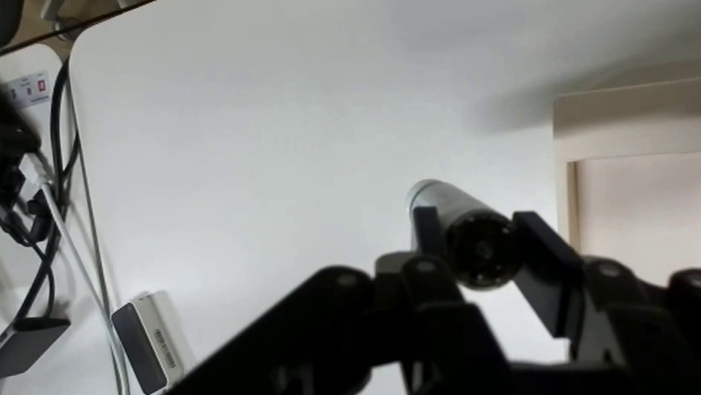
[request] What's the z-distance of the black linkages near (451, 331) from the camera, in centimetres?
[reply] 9.6 cm.
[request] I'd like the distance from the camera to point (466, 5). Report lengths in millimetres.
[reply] 332 mm.
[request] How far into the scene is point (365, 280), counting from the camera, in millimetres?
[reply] 123 mm.
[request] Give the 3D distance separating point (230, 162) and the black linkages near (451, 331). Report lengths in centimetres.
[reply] 36.5 cm.
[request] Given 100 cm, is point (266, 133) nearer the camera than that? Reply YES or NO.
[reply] YES.
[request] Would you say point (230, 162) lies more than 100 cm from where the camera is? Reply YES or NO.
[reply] NO.
